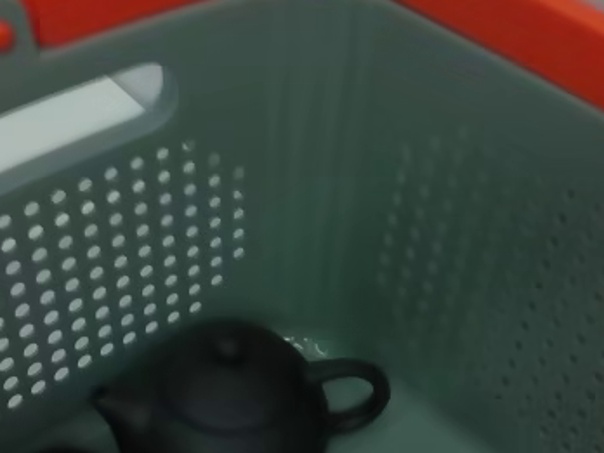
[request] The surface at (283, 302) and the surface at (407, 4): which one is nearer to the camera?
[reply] The surface at (407, 4)
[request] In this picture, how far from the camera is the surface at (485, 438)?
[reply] 42.0 cm
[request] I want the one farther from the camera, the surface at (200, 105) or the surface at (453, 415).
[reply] The surface at (453, 415)
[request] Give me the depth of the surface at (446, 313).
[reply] 40.2 cm
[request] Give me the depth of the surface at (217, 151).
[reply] 38.3 cm
